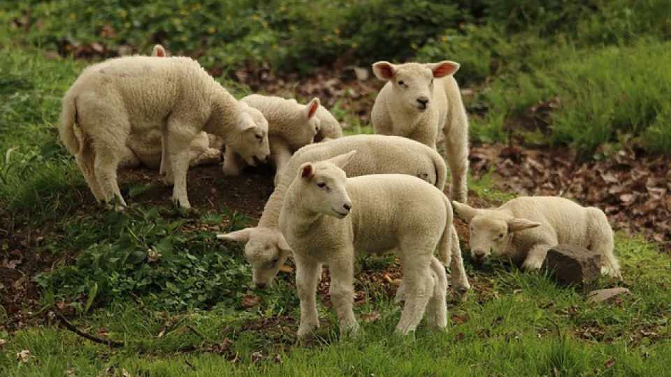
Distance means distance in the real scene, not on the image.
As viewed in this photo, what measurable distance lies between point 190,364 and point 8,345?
5.24 feet

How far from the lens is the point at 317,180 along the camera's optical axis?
12.7 metres

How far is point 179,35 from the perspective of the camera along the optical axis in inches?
1227

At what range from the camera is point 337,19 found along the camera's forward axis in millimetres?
30562

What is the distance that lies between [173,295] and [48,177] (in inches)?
109

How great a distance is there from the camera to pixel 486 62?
27953 mm

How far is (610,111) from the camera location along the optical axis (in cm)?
2466

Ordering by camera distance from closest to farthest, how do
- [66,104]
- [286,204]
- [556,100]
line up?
[286,204]
[66,104]
[556,100]

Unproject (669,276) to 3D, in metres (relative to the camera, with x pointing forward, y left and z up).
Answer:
(17.69, -2.76, -0.73)

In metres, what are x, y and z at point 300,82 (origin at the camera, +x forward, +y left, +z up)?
(29.19, 0.48, 1.46)

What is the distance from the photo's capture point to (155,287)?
620 inches

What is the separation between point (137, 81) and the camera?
16.2 m

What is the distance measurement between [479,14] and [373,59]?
1.77 m

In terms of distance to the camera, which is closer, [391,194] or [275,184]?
[391,194]

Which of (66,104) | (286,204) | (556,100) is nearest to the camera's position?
(286,204)

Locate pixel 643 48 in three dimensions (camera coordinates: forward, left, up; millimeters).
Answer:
(26437, -3808, 1733)

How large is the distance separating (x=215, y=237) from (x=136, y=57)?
5.29 ft

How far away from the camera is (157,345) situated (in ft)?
46.4

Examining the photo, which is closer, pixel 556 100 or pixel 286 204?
pixel 286 204

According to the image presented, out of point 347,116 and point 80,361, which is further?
point 347,116

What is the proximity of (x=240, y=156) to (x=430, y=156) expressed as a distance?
10.2 feet

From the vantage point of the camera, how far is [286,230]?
13.5 meters

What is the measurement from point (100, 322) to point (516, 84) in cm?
1318
